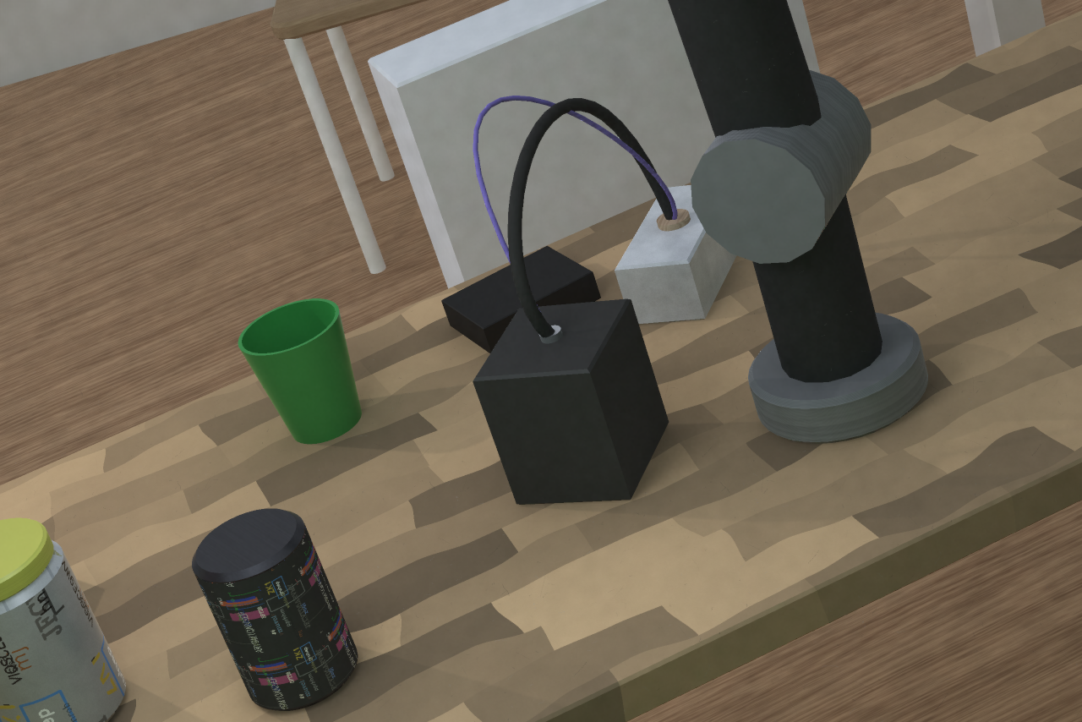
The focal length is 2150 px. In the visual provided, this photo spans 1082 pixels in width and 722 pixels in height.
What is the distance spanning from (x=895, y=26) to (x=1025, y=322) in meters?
2.455

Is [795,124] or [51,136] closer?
[795,124]

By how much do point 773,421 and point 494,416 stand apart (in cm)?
18.8

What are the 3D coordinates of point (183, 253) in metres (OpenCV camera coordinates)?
(-0.651, -0.196, 3.922)

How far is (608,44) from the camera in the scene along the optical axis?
282.5 cm

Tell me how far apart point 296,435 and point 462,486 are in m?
0.182

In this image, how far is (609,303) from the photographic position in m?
1.471

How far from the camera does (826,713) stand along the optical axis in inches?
91.00

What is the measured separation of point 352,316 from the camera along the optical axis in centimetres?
349.0

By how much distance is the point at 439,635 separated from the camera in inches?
54.33

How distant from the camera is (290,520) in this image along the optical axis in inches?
52.63

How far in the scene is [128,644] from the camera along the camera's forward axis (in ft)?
4.849

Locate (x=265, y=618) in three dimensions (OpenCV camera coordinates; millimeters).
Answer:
(-169, 157, 1316)

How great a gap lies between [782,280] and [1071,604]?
42.47 inches

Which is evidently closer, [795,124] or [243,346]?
[795,124]

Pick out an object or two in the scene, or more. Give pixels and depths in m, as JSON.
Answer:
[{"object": "box", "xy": [500, 300], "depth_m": 1.707}]

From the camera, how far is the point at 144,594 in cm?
152.8

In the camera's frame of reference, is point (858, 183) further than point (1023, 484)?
Yes
